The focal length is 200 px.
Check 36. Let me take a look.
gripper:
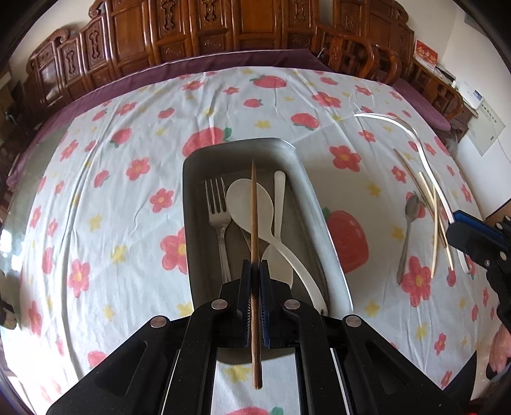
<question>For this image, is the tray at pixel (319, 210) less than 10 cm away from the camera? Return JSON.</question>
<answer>{"result": false}</answer>
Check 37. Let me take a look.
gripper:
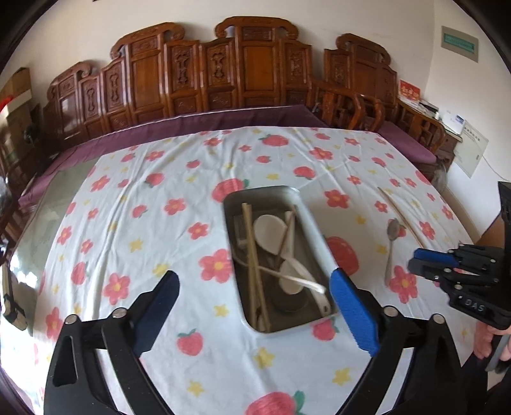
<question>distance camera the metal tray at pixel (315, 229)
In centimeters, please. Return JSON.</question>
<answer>{"result_cm": 26.0}</answer>
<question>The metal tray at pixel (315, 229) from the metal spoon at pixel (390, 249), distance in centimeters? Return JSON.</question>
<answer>{"result_cm": 17.0}</answer>
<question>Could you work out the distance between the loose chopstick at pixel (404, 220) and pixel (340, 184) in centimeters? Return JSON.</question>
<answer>{"result_cm": 17.2}</answer>
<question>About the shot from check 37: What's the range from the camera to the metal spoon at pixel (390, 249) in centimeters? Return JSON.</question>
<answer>{"result_cm": 29.2}</answer>
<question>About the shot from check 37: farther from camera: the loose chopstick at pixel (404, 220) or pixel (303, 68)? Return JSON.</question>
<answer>{"result": "pixel (303, 68)"}</answer>
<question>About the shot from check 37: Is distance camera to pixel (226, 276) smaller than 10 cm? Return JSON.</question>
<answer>{"result": false}</answer>
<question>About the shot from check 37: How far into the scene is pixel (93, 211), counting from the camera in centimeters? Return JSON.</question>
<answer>{"result_cm": 34.4}</answer>
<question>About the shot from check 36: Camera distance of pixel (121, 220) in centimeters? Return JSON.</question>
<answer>{"result_cm": 21.9}</answer>
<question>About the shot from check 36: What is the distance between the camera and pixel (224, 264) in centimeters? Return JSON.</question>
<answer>{"result_cm": 19.9}</answer>
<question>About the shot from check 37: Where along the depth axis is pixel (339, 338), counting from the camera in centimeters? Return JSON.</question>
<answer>{"result_cm": 20.1}</answer>
